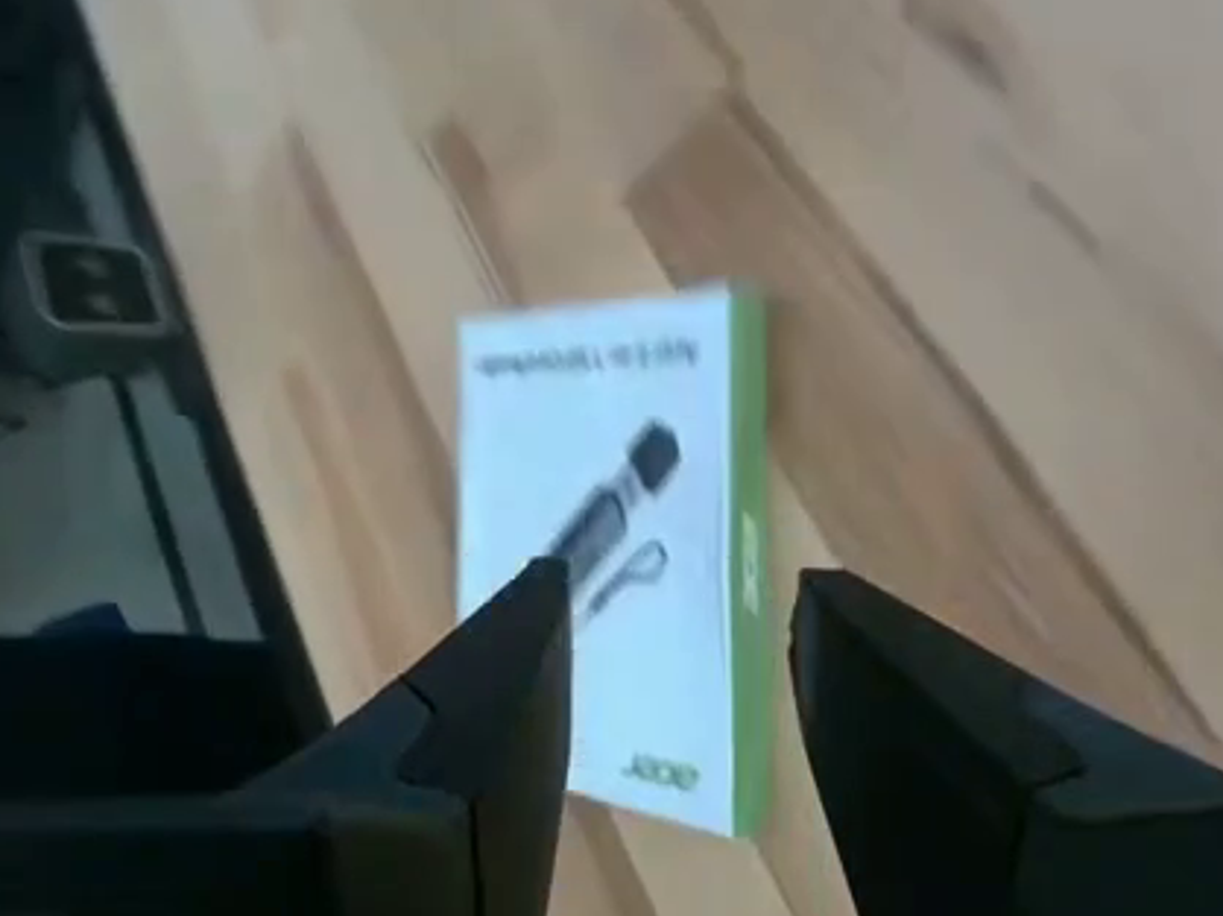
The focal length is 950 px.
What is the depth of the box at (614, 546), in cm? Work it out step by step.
Actual size ~ 11.8 cm
Edge pixels: (604, 301), (626, 804)
Size in pixels = sqrt((626 - 604)**2 + (804 - 301)**2) = 503 px
Distance from the camera = focal length * actual size / size in pixels = 950 * 11.8 / 503 = 22.3 cm
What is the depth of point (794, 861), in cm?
20.7
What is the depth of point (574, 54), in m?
0.249
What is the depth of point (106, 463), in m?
2.278
